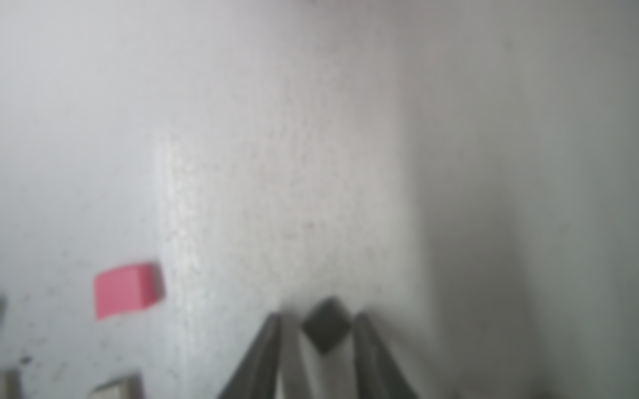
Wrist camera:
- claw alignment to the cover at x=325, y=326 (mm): right 3, down 1
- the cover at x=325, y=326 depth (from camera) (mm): 95
